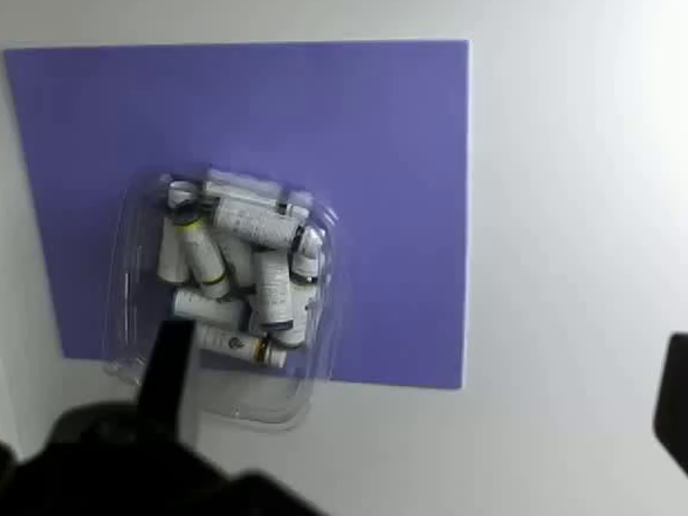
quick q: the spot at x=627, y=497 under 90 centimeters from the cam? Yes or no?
yes
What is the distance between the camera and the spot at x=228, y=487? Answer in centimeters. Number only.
9.6
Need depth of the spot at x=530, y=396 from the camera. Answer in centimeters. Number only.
65.6
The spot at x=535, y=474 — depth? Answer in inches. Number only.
27.0
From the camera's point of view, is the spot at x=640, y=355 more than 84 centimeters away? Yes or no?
no
